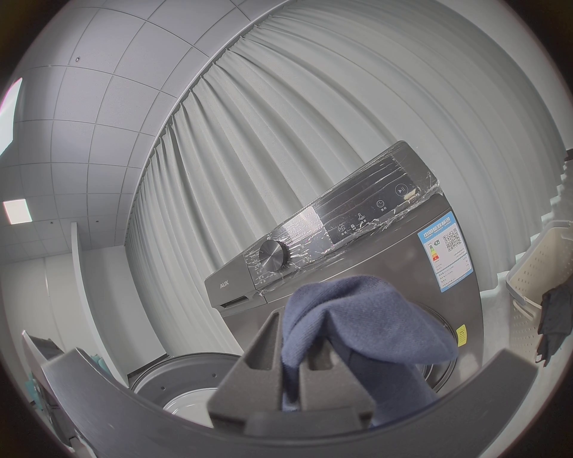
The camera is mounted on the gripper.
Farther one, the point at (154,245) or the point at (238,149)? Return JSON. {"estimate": "point at (154,245)"}
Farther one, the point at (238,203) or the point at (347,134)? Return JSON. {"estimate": "point at (238,203)"}
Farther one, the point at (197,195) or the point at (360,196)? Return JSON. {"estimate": "point at (197,195)"}
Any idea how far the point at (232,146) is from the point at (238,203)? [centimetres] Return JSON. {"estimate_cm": 43.7}
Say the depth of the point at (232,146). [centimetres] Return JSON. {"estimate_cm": 101.0}
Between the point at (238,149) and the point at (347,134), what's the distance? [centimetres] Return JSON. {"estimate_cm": 70.2}
